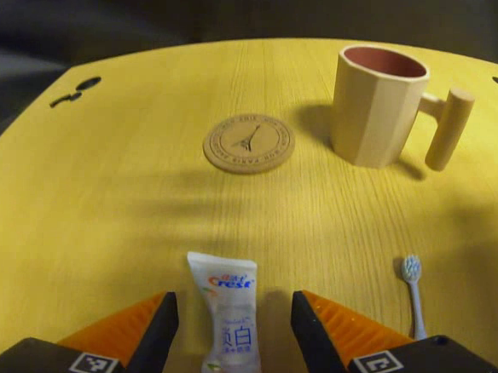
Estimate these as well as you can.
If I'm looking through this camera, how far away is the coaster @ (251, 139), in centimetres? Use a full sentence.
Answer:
The distance from the camera to the coaster @ (251, 139) is 27.3 centimetres.
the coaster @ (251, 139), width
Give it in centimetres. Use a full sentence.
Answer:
The coaster @ (251, 139) has a width of 8.9 centimetres.
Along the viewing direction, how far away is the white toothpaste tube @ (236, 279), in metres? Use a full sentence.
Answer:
The white toothpaste tube @ (236, 279) lies at roughly 0.166 metres from the camera.
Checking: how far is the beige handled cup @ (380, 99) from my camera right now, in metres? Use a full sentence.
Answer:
The camera is separated from the beige handled cup @ (380, 99) by 0.178 metres.
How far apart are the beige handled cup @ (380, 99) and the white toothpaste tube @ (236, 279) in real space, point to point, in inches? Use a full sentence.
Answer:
In the real scene, the beige handled cup @ (380, 99) and the white toothpaste tube @ (236, 279) are separated by 7.1 inches, point to point.
